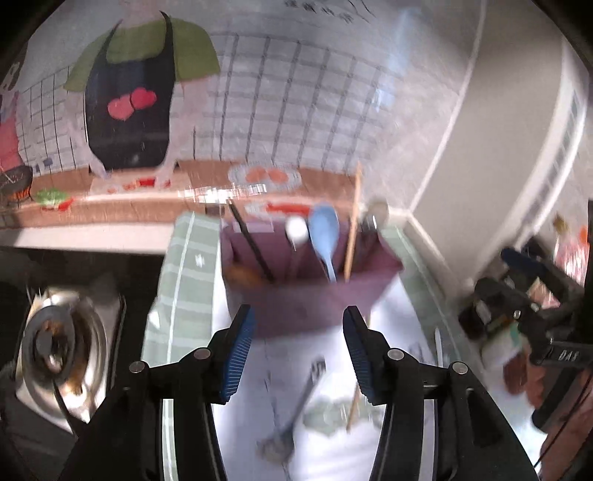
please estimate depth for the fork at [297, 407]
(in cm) 19.9
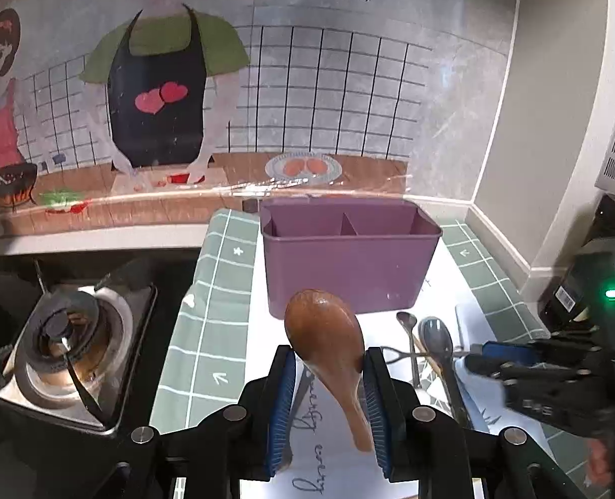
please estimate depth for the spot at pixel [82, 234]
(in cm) 45.6
